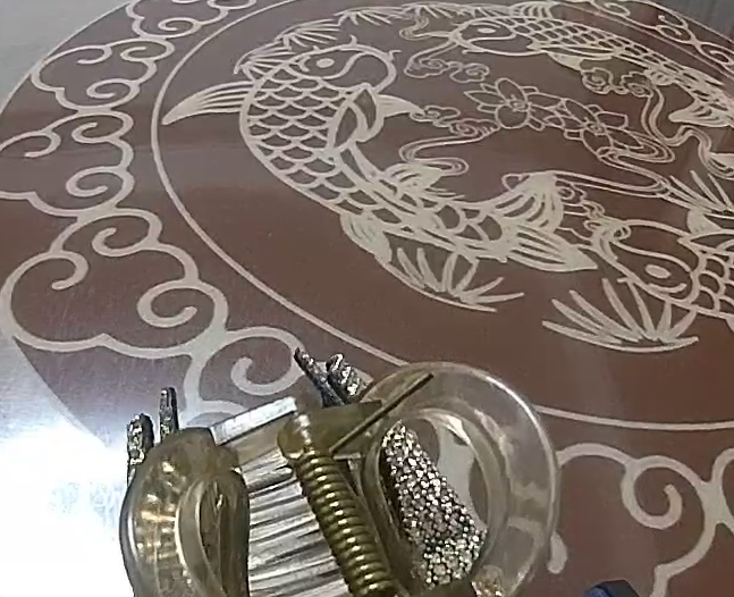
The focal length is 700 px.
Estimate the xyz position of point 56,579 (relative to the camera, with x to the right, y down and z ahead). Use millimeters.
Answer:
(-57, 52, 112)

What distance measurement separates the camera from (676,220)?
20.6 centimetres

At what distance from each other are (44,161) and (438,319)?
130 millimetres

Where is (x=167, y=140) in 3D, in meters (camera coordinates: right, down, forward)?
(-0.061, -0.051, 0.208)

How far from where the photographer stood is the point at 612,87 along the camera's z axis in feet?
0.858

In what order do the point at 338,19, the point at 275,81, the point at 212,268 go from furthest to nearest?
the point at 338,19 > the point at 275,81 > the point at 212,268

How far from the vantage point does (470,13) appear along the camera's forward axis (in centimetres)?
29.6

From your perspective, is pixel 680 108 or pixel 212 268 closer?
pixel 212 268

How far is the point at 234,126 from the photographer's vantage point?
215 millimetres

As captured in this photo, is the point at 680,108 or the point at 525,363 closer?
the point at 525,363

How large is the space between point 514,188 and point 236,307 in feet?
0.306

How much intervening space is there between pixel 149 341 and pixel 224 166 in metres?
0.068

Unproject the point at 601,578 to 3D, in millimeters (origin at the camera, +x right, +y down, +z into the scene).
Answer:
(48, 54, 125)

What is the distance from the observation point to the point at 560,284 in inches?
7.07

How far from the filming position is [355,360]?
155 millimetres

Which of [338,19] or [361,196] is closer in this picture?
[361,196]

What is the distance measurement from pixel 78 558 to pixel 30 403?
4.0 cm

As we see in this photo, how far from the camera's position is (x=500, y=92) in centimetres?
24.5

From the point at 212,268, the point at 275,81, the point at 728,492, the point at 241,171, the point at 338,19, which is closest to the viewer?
the point at 728,492

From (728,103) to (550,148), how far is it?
11.9cm

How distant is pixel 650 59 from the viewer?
0.289 m

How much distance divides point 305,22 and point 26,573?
0.770 ft

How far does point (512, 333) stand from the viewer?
166mm
